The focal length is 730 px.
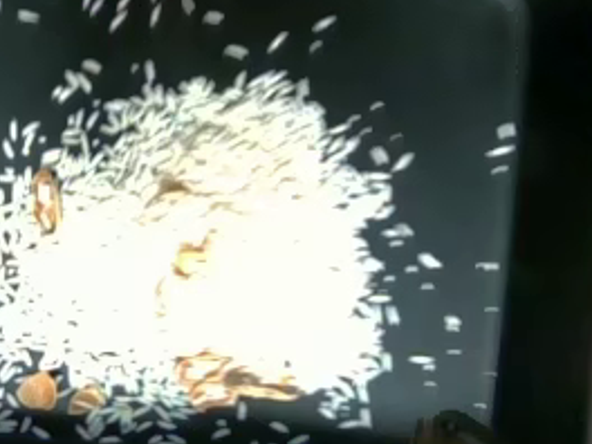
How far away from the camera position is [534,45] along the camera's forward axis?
0.261m

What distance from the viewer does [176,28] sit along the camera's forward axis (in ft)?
0.781

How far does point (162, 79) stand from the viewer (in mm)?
238

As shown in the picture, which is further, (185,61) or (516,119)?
(516,119)

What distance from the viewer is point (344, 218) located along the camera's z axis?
252 millimetres

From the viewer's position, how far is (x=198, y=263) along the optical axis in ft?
0.787

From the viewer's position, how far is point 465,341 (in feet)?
0.869

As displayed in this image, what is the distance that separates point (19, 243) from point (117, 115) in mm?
54

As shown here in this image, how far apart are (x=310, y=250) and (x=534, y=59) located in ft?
0.321

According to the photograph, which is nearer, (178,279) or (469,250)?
(178,279)

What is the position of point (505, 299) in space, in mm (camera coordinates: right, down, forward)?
(68, 26, 266)

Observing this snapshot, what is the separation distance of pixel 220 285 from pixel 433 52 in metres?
0.106

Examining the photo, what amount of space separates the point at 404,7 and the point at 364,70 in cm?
2.5

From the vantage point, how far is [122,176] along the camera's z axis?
9.29 inches

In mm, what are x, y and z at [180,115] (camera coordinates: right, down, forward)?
(-38, -35, 239)

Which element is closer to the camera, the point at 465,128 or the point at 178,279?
the point at 178,279

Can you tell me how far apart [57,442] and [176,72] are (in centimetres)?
13.1

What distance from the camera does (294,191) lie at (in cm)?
24.6

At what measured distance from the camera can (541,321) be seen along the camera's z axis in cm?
25.5

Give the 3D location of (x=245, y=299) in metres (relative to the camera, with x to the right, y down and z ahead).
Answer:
(-0.017, 0.026, 0.245)

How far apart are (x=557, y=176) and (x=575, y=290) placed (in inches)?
1.43
